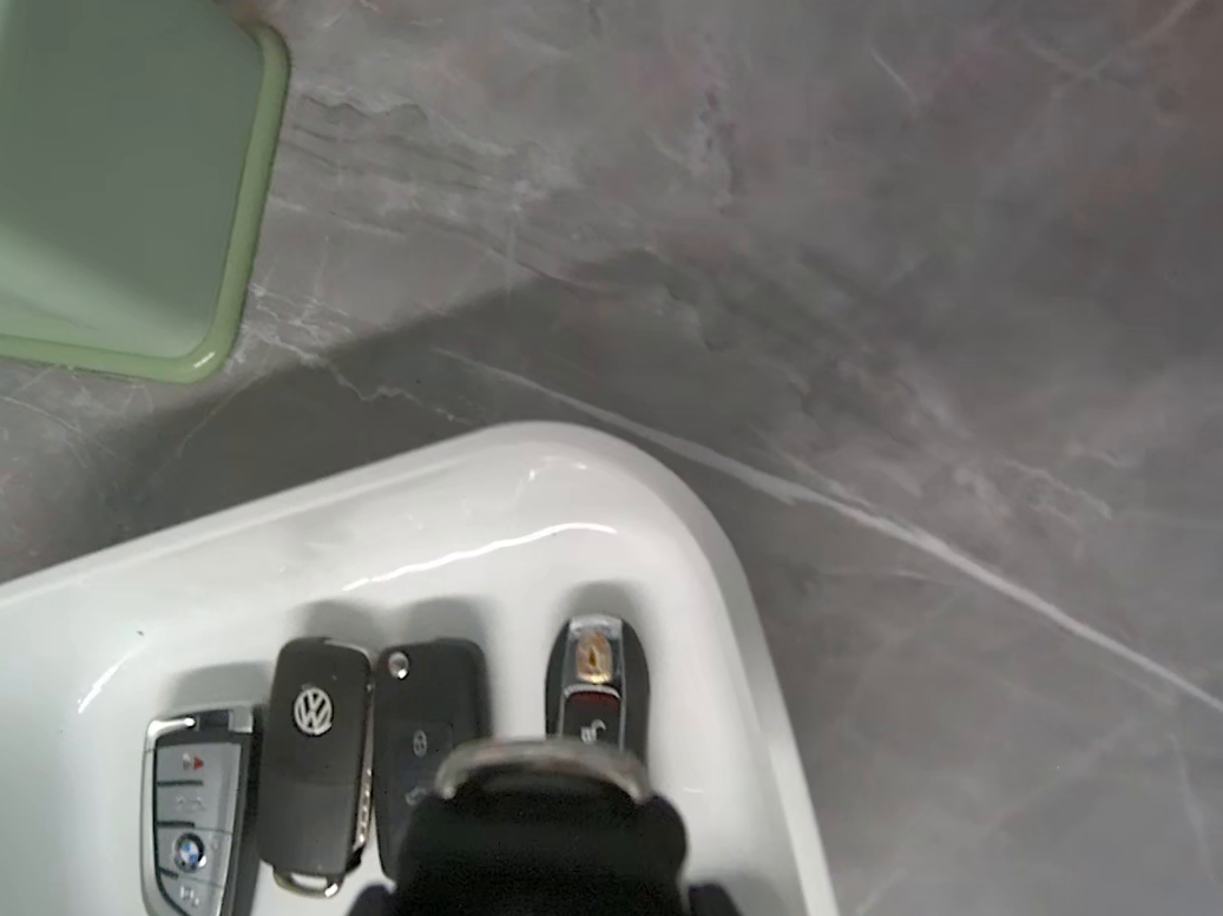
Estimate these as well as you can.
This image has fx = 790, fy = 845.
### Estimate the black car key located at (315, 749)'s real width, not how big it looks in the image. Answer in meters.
0.033 m, roughly.

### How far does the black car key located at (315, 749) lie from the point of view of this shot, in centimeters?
It's about 23.2 cm away.

